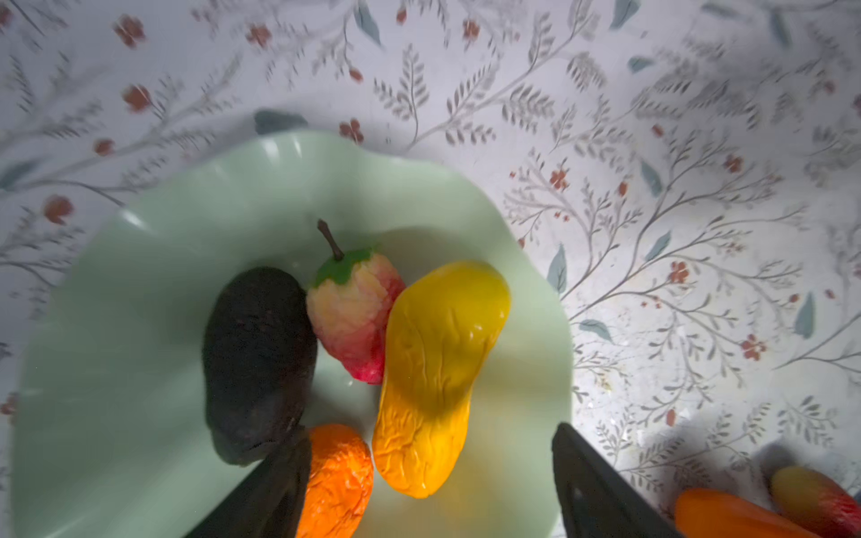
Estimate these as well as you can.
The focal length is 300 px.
If the arms must not cross, with one working from the image's left and the other from its right, which object goes to the left arm, the yellow-orange squash at (450, 312) or the dark avocado at (258, 339)? -> the dark avocado
Would the centre of the photo get closer to the dark avocado at (258, 339) if the dark avocado at (258, 339) were nudged slightly rightward? -> yes
Imagine wiping the image blank with a sideways stroke beginning at the right border. Does the bowl at (121, 469) vanish ahead of the centre point? -> no
